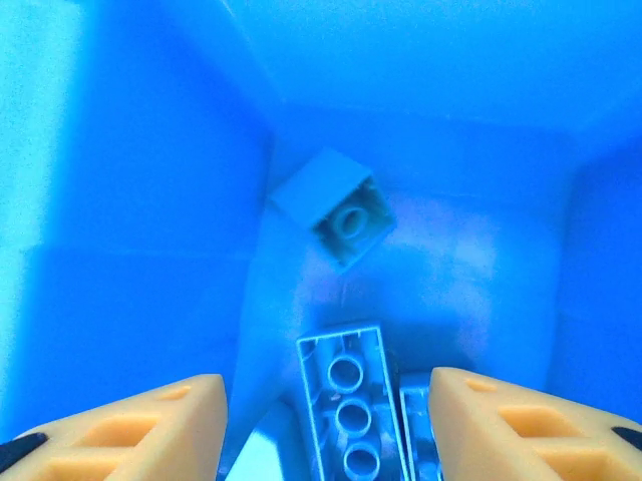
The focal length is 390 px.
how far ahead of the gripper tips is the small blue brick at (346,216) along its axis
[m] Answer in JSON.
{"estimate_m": 0.077}
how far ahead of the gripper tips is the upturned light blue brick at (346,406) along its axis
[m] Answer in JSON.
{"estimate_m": 0.037}
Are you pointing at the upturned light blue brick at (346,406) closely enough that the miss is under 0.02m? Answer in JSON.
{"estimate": false}
